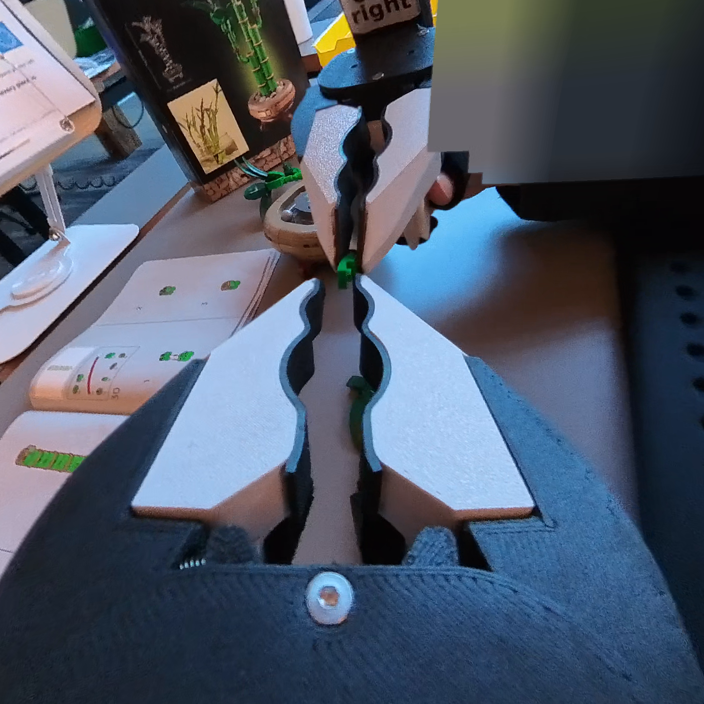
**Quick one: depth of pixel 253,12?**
16 inches

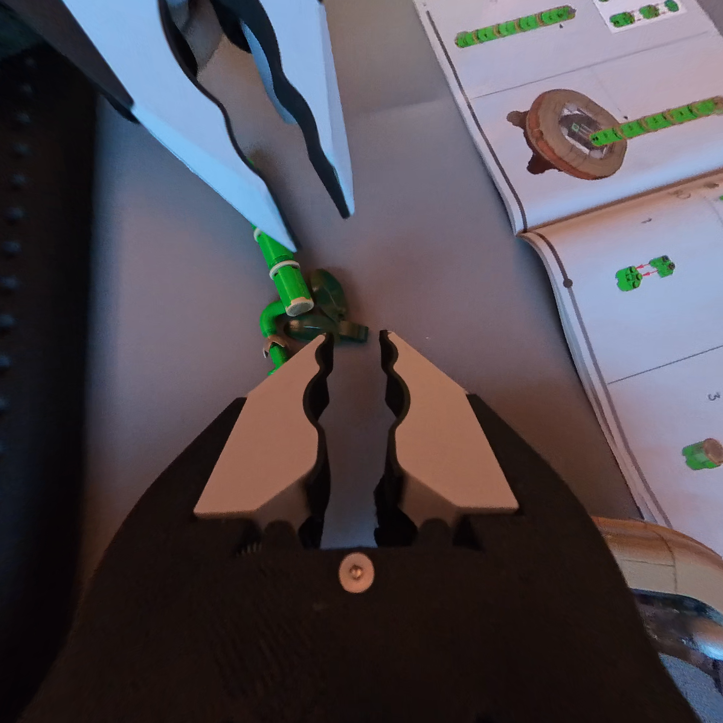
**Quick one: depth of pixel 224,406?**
7 inches

